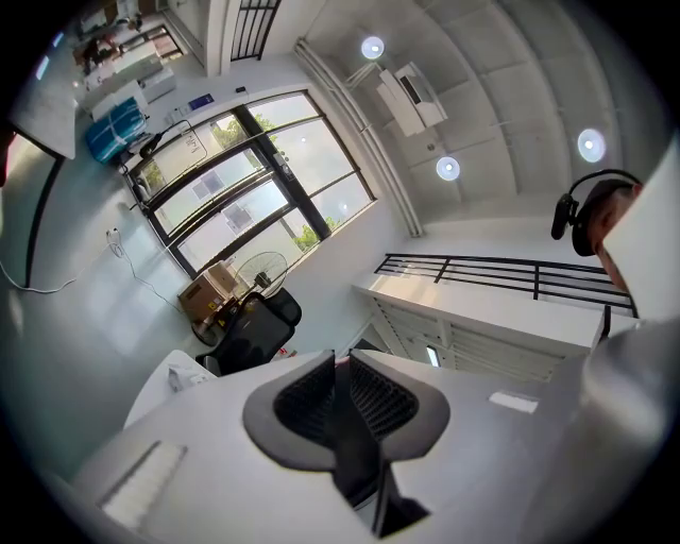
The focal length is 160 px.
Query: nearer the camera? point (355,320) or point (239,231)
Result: Point (239,231)
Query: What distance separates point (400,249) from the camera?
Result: 409 centimeters
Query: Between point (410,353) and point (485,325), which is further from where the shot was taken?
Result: Point (410,353)
